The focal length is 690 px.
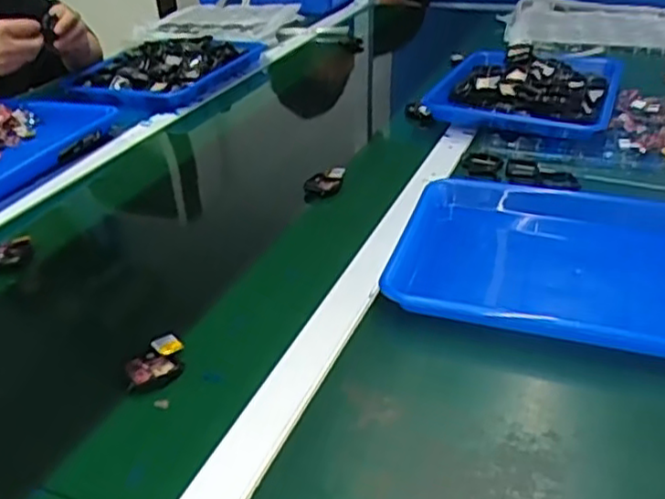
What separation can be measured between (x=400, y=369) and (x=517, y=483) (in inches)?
5.38

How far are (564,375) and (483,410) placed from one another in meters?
0.09

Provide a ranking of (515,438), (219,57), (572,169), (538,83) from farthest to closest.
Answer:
(219,57) > (538,83) > (572,169) > (515,438)

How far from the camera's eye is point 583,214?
2.398 feet

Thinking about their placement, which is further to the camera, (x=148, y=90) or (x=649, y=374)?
(x=148, y=90)

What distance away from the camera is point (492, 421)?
1.620 feet

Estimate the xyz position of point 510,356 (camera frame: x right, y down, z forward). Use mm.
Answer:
(147, 89, 571)

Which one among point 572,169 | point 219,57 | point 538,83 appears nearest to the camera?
point 572,169

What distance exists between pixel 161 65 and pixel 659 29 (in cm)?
101.2

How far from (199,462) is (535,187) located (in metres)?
0.48

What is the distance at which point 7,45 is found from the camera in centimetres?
98.5

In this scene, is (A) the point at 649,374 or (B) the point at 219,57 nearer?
(A) the point at 649,374

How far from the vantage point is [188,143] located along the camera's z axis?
2.31 metres

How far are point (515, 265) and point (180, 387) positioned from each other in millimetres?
336

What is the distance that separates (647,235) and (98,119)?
2.392 feet

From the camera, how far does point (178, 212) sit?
236.4cm

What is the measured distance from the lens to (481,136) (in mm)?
904

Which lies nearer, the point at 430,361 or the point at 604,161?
the point at 430,361

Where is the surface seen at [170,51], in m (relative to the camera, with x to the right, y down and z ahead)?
(-0.278, -0.339, 1.184)

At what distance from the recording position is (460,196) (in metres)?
0.76

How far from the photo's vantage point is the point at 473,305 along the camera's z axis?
0.56 meters

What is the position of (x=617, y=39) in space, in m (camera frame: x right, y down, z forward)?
(0.553, -0.407, 1.344)

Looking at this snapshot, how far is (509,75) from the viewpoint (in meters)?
1.03
